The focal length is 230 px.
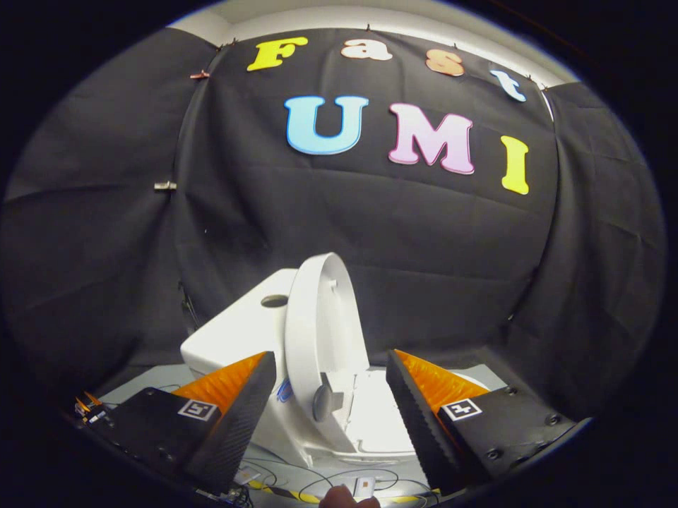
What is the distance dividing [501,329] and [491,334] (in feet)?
0.237

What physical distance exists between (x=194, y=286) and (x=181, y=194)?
50.7cm

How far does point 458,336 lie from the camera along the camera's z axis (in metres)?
1.044

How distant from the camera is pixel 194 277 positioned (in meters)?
0.917

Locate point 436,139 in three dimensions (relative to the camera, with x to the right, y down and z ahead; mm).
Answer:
(382, -518, 723)

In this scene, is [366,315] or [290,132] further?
[366,315]

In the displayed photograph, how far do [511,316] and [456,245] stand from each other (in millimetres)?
677

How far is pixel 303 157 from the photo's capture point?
0.796m

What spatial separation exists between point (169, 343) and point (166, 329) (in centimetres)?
9.9

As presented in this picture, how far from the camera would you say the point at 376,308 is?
100.0 centimetres

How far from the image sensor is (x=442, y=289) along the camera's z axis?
36.79 inches

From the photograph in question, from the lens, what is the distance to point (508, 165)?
2.302 feet

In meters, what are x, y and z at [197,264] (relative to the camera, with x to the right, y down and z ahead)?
(-0.656, 0.052, 0.908)

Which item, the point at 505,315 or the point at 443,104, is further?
the point at 505,315

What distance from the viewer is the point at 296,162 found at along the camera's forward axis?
31.65 inches

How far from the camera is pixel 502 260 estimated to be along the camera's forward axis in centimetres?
84.7
